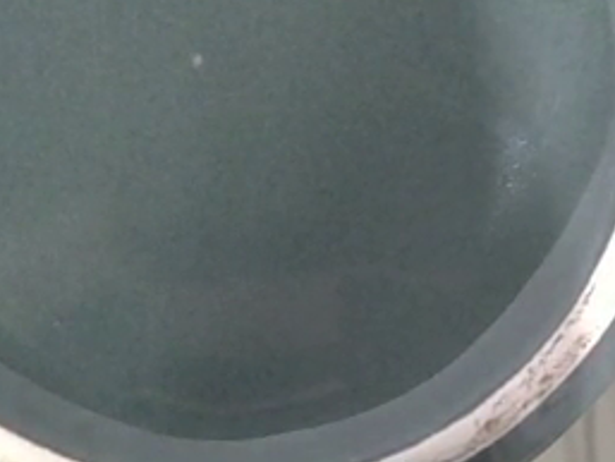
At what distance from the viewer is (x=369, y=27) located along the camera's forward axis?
0.072 metres

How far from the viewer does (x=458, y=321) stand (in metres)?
0.076

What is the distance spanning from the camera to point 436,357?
0.076 metres

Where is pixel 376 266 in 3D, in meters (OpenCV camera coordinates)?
(0.006, 0.003, 0.075)

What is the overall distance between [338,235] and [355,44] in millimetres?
15

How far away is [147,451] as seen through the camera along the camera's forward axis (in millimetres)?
75

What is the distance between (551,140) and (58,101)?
3.8cm

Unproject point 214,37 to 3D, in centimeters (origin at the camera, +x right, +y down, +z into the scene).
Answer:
(-0.7, -1.4, 7.2)

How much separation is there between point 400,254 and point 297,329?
0.034 ft

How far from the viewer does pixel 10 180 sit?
0.075 meters

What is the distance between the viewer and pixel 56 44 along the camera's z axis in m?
0.072

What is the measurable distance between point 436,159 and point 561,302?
0.61 inches

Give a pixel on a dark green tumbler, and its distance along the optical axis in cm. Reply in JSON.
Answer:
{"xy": [218, 89], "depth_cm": 7.3}

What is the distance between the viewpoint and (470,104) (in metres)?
0.073

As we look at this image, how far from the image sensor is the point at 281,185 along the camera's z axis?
74 mm
